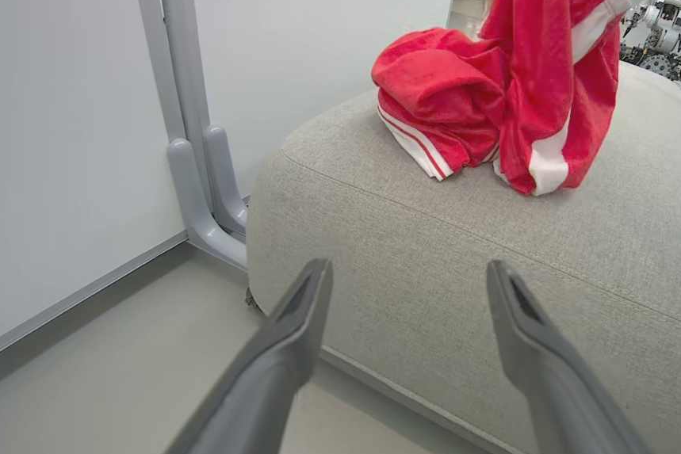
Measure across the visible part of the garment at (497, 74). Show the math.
True span ≈ 22.9 cm
Opposite edges: (378, 58), (615, 91)
Span in pixels = √((615 - 378)² + (91 - 58)²) = 239 px
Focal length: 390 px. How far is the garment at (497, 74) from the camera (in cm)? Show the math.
Distance = focal length · true span / span in pixels = 390 · 22.9 / 239 = 37.4 cm
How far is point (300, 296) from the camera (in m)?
0.089
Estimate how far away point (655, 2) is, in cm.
271.8
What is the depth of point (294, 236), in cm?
40.7
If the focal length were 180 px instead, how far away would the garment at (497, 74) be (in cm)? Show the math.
Distance = focal length · true span / span in pixels = 180 · 22.9 / 239 = 17.2 cm
